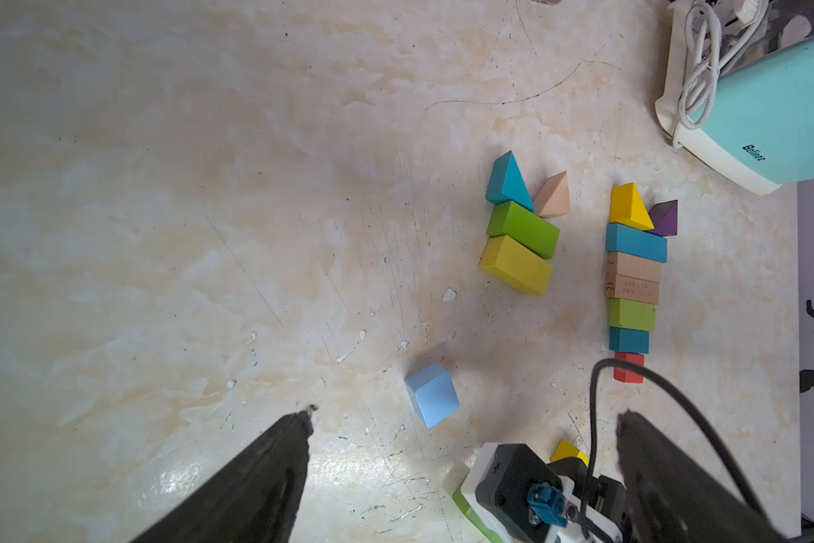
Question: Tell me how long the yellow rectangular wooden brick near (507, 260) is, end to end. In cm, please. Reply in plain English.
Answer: Estimated 6.7 centimeters.

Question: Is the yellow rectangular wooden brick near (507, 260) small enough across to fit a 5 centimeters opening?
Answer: Yes.

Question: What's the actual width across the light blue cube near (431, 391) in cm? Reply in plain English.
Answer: 3.3 centimeters wide.

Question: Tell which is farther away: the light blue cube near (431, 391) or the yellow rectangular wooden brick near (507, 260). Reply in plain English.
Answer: The yellow rectangular wooden brick is further away.

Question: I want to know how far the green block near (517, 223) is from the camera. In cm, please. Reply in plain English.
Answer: It's 29.6 centimeters away.

